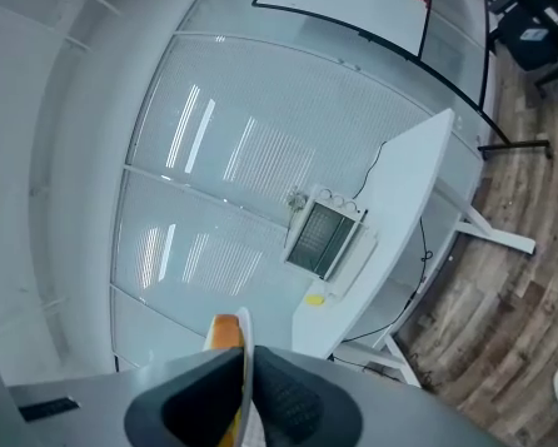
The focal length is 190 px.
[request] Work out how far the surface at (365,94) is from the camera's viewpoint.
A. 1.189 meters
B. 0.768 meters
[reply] A. 1.189 meters
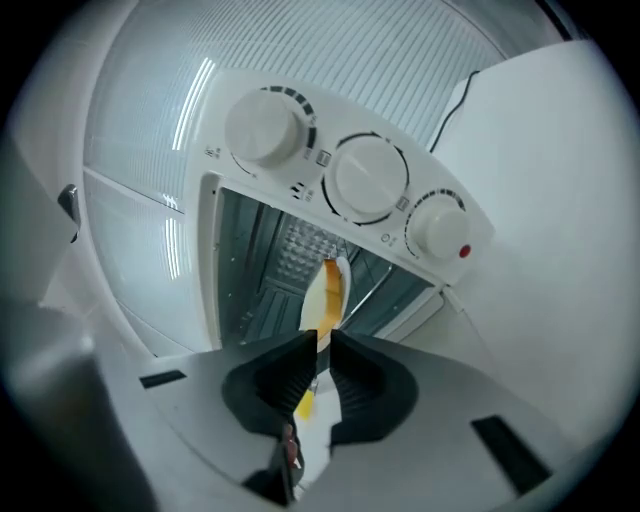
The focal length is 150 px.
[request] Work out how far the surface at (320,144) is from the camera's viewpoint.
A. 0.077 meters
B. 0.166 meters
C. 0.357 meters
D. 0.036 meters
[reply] A. 0.077 meters
